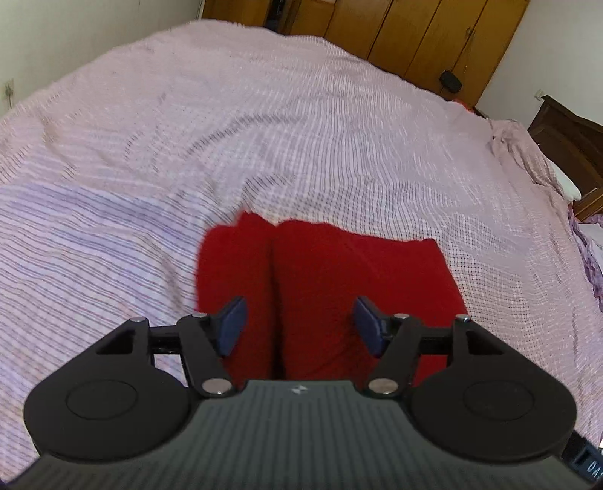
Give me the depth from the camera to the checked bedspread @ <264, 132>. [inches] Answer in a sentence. The camera is separated from the checked bedspread @ <264, 132> by 15.8 inches.
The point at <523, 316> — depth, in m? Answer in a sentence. Looking through the camera, the point at <523, 316> is about 0.336 metres away.
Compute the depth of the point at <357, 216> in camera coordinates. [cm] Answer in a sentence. The point at <357, 216> has a depth from the camera of 34.4 centimetres.
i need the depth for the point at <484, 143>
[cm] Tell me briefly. The depth of the point at <484, 143> is 89.1 centimetres.
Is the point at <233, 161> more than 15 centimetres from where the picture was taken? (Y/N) Y
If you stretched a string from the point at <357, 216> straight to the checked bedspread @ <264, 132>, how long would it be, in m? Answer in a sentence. A string stretched from the point at <357, 216> to the checked bedspread @ <264, 132> would measure 0.191 metres.
